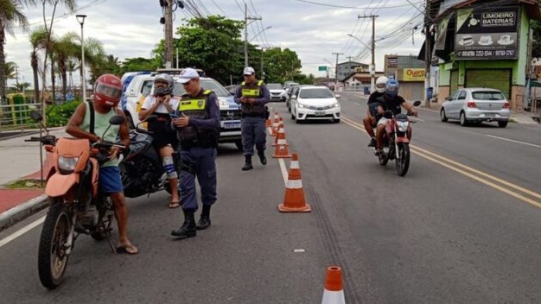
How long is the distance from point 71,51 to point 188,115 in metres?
38.5

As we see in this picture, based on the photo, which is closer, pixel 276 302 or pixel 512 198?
pixel 276 302

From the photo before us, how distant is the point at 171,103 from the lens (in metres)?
7.63

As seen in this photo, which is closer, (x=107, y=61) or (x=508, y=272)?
(x=508, y=272)

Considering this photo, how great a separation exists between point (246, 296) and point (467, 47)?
36517 mm

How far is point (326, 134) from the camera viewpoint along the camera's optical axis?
18.1m

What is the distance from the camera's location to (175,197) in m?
7.90

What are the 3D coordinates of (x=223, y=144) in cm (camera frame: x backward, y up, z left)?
(-1559, 21, 132)

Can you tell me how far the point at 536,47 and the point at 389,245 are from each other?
4501 cm

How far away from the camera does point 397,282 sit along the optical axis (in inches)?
182

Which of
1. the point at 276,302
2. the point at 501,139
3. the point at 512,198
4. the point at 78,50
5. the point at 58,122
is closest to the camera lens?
the point at 276,302

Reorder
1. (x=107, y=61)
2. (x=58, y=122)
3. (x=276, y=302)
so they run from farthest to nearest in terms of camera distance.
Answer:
1. (x=107, y=61)
2. (x=58, y=122)
3. (x=276, y=302)

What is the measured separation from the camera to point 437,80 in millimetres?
48208

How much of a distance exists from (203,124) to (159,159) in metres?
1.81

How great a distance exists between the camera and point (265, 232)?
6312 mm

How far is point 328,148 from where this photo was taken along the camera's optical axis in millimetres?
14319

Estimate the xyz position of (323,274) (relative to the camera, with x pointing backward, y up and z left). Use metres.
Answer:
(-4.87, -1.08, -0.47)

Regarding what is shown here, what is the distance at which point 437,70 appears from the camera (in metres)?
48.0

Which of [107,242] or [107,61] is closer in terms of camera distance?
[107,242]

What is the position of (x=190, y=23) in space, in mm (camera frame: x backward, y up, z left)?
(-56283, 12926, 8036)

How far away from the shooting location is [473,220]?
669 cm

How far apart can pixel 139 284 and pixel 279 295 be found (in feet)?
4.11

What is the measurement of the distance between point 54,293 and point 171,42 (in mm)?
19602
